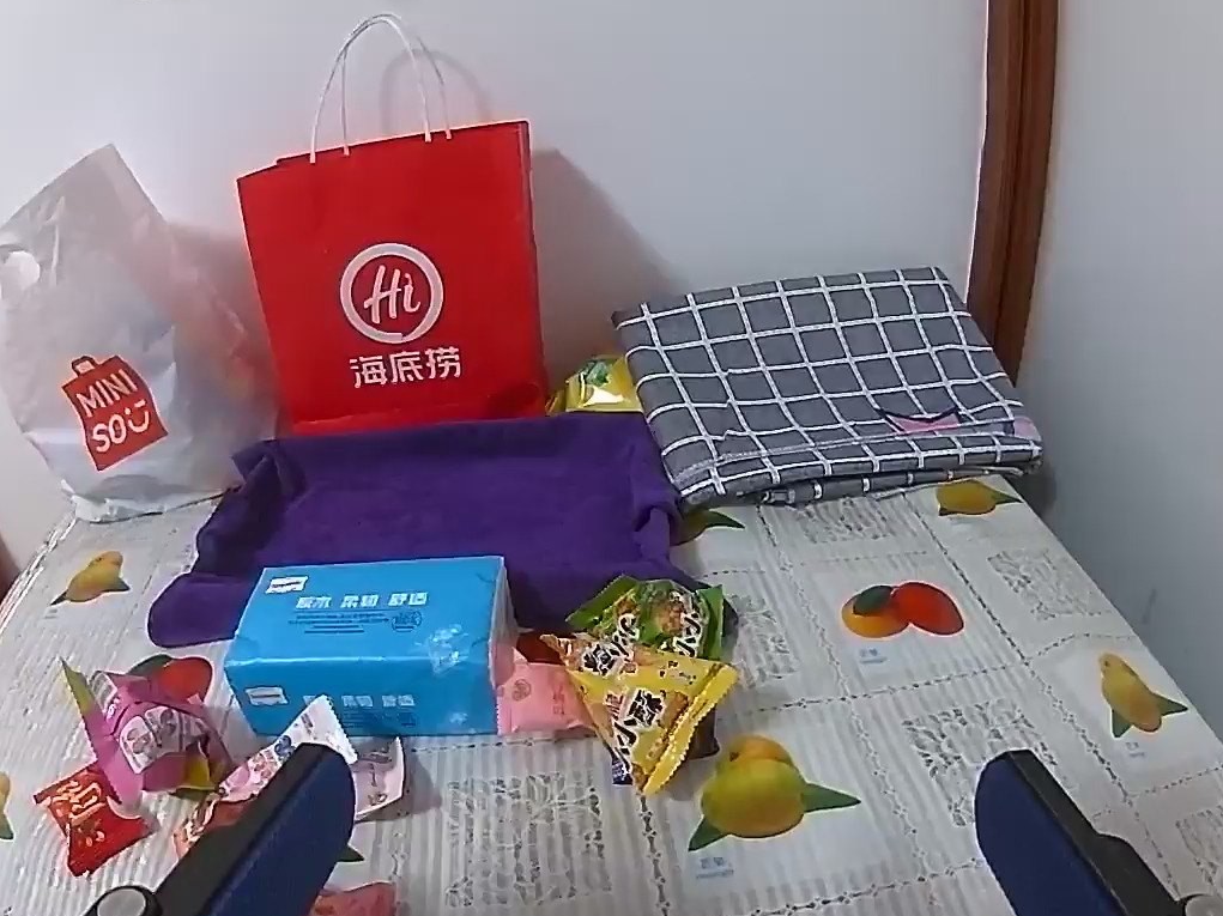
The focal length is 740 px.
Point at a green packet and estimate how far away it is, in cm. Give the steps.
Pixel: (660, 616)
Edges: (590, 600), (723, 625)
Apparent size = sqrt((723 - 590)^2 + (625 - 600)^2) = 135 px
Physical size ≈ 7.8 cm
Distance from the camera = focal length * physical size / apparent size = 740 * 7.8 / 135 = 42.8 cm
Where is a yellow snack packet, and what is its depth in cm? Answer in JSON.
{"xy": [647, 702], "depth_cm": 33.5}
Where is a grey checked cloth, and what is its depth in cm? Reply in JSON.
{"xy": [833, 383], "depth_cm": 62.2}
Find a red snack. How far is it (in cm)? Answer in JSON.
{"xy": [95, 826], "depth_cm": 28.5}
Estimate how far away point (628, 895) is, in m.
0.30
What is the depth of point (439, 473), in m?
0.59
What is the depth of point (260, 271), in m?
0.49
